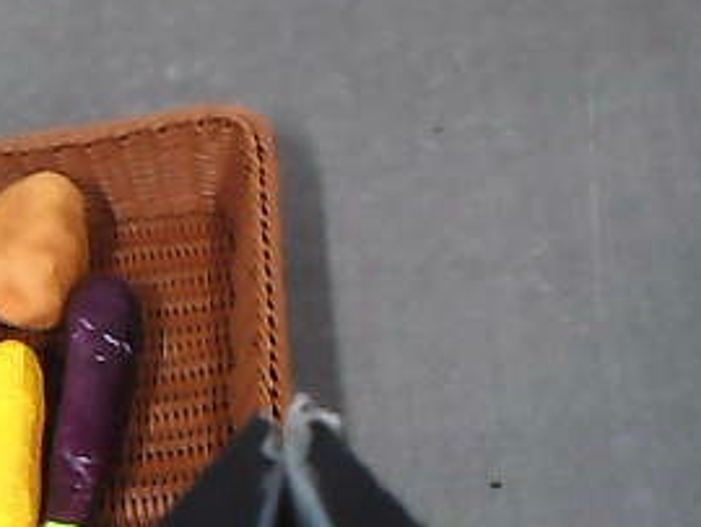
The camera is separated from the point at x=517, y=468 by 56.8 cm.
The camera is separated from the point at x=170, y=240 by 66.0 cm.
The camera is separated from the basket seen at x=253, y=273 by 58.8 cm.
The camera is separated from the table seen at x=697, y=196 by 65.6 cm.
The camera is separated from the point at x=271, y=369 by 54.3 cm.
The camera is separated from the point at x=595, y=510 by 55.2 cm.
